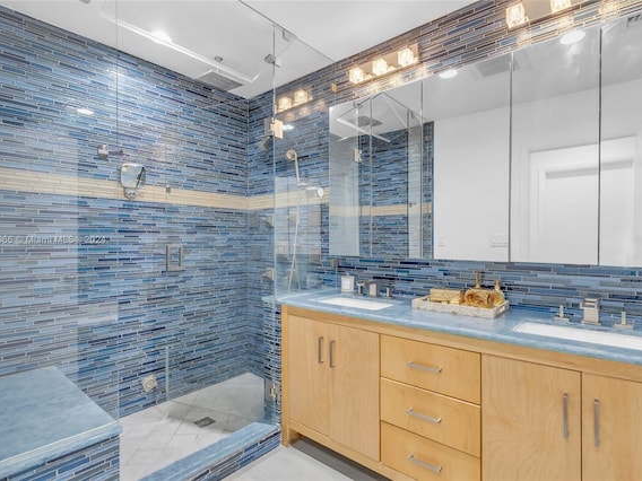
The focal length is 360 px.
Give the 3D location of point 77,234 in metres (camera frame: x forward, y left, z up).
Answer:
(1.64, 1.12, 0.03)

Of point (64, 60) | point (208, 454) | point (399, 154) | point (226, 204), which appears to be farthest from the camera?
point (226, 204)

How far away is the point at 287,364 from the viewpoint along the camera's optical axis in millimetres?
2263

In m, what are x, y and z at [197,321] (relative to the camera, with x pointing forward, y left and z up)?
(2.64, 0.92, -0.60)

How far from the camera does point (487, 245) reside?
1.95 metres

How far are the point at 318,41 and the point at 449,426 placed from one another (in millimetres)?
2396

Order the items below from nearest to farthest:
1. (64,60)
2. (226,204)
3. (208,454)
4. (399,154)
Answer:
(64,60), (208,454), (399,154), (226,204)

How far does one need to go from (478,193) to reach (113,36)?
2.25 metres

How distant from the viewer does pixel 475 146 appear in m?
2.00

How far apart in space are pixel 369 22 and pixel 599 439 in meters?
2.37

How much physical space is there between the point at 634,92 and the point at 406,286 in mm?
1485

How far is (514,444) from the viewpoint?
4.70 feet

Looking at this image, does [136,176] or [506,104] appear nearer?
[506,104]

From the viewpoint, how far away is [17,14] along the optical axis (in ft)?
4.96

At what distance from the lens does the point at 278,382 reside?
7.73 feet

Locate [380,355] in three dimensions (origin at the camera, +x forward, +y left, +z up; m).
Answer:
(1.82, -0.30, -0.59)

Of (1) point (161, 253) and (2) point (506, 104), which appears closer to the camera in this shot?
(2) point (506, 104)

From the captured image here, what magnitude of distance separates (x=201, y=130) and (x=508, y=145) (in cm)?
208

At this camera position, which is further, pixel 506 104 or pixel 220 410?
pixel 220 410

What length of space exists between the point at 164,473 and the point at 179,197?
5.66 ft

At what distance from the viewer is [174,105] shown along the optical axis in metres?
2.60

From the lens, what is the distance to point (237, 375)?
2653mm

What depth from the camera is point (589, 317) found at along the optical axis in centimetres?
164
